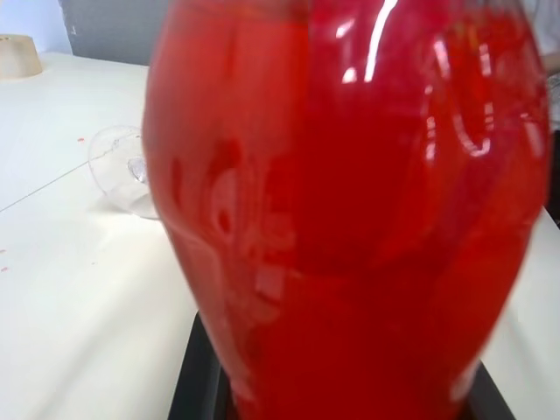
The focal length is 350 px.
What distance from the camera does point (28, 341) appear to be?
193 mm

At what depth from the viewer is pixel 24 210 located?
290 millimetres

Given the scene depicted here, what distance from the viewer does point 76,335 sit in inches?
7.78

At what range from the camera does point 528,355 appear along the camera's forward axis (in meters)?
0.201

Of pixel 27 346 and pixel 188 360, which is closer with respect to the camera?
pixel 188 360

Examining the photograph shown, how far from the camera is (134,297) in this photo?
0.725ft

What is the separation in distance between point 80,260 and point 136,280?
51 mm

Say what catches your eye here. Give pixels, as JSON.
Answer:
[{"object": "wine glass", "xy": [128, 179]}, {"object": "red-orange drink", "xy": [349, 219]}]

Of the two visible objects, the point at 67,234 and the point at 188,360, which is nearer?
the point at 188,360

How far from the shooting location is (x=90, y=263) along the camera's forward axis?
0.798 feet

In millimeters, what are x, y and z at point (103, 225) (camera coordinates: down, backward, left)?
(14, -278, 147)

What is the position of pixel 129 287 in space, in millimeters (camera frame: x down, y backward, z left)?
(53, -228, 104)

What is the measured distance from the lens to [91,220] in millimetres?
283

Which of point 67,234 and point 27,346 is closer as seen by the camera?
point 27,346

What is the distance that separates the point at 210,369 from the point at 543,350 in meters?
0.227

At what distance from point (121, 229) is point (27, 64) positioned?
1.874ft

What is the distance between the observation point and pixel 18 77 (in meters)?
0.617

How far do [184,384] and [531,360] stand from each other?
0.721 feet
